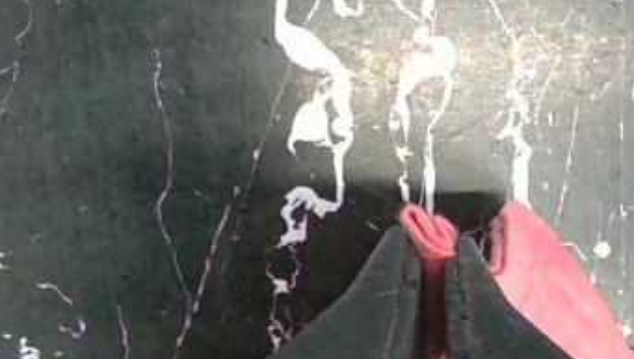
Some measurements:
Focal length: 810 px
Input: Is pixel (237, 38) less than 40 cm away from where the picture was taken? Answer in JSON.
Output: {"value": true}
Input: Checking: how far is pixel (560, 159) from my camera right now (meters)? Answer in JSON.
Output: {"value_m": 0.300}
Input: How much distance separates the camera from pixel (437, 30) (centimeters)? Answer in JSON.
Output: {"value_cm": 29.0}
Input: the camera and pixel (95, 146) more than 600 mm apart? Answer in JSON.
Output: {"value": false}
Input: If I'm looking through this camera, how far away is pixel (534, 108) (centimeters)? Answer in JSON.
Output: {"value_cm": 29.6}
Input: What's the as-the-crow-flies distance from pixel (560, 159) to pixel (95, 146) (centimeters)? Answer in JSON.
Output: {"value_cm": 16.8}
